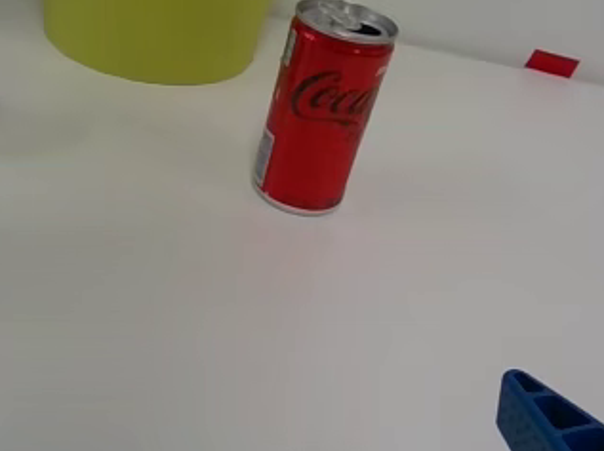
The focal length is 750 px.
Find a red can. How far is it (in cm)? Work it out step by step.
Location: (330, 75)
Edge pixels: (284, 208), (352, 4)
Size in pixels = √((352 − 284)² + (208 − 4)²) = 215 px
Real size ≈ 11.1 cm
Depth = focal length × real size / size in pixels = 750 × 11.1 / 215 = 38.7 cm
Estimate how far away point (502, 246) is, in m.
0.415
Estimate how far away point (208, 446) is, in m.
0.268
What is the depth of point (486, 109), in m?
0.573
